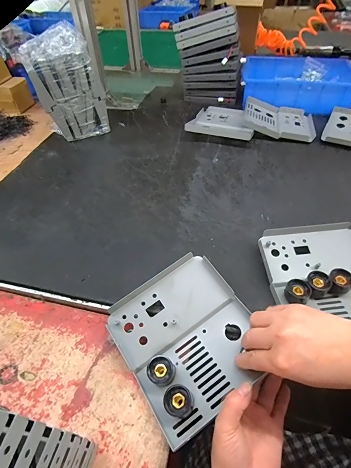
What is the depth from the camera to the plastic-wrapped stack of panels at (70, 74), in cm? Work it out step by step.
Edge pixels: (45, 30), (96, 136)
Actual span parallel to the image plane ~ 28.9 cm
Apparent span = sqrt((96 - 45)**2 + (136 - 30)**2) = 118 px
Focal length ~ 290 px
Depth = focal length * actual span / apparent span = 290 * 28.9 / 118 = 71.0 cm
